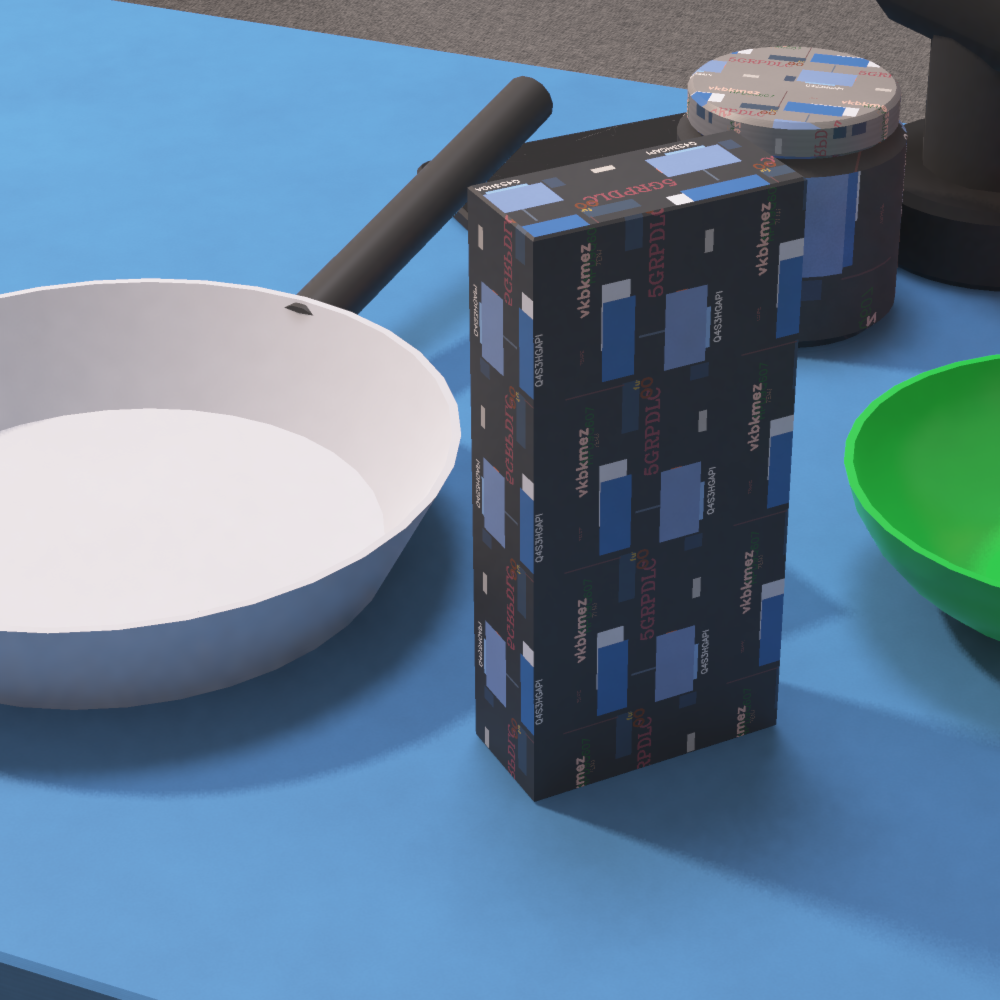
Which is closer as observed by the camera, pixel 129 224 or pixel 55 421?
pixel 55 421

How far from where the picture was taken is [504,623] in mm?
765

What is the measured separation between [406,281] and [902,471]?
270mm

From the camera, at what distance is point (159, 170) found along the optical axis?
1.181 meters

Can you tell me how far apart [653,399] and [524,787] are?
0.430 feet

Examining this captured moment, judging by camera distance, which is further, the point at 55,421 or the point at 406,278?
the point at 406,278

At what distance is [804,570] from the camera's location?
88.8 centimetres

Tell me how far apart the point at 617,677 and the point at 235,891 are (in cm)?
12.7

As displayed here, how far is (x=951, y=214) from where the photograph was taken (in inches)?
41.61

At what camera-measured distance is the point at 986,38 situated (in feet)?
3.353

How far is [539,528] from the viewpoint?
73.0 centimetres

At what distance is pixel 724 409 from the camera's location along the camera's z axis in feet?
2.430

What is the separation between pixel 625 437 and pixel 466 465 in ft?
0.745

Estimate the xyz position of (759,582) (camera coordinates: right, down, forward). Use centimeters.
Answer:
(7.7, 2.5, 77.8)

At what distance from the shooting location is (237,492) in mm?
928

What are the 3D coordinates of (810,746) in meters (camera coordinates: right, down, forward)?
(0.095, 0.076, 0.802)
